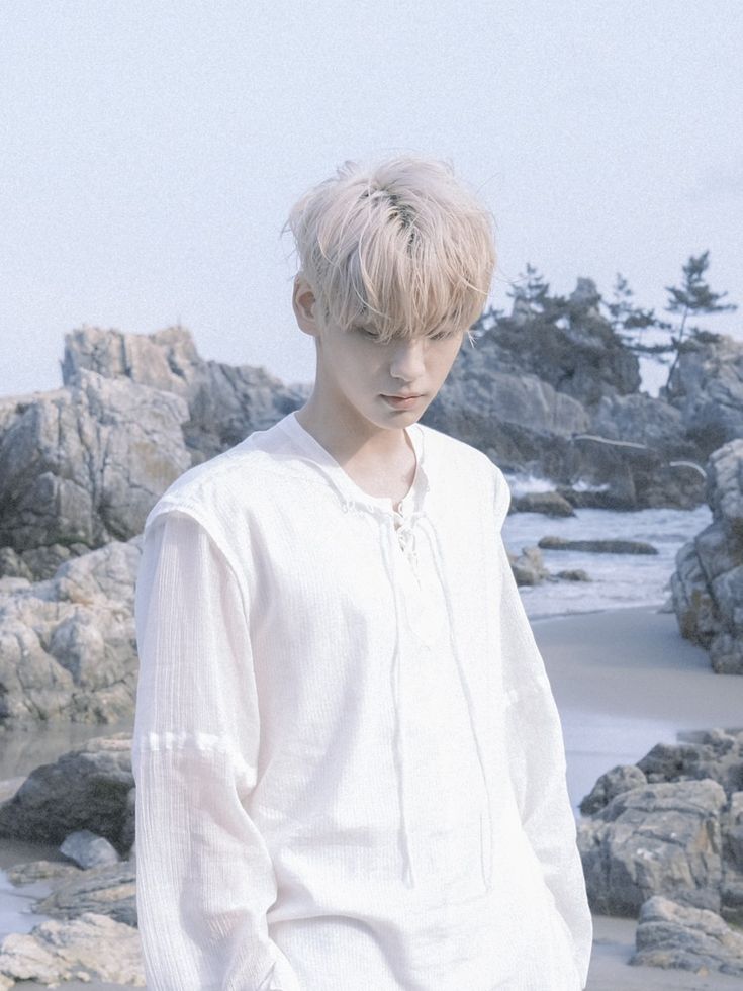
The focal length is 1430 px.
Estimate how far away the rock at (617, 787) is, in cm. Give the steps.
Edge pixels: (579, 809), (643, 771)
Real size ≈ 36.3 cm
Apparent size = √((643 − 579)² + (809 − 771)²) = 74 px
Depth = focal length × real size / apparent size = 1430 × 36.3 / 74 = 701.5 cm
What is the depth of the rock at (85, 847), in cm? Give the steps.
Edge pixels: (63, 841), (117, 863)
Real size ≈ 26.0 cm
Apparent size = √((117 − 63)² + (863 − 841)²) = 58 px
Depth = focal length × real size / apparent size = 1430 × 26.0 / 58 = 641.0 cm
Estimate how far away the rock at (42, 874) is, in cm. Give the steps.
Edge pixels: (7, 880), (79, 868)
Real size ≈ 30.9 cm
Apparent size = √((79 − 7)² + (880 − 868)²) = 73 px
Depth = focal length × real size / apparent size = 1430 × 30.9 / 73 = 605.3 cm
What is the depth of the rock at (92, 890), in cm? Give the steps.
Edge pixels: (37, 905), (136, 905)
Real size ≈ 36.4 cm
Apparent size = 136 − 37 = 99 px
Depth = focal length × real size / apparent size = 1430 × 36.4 / 99 = 525.8 cm
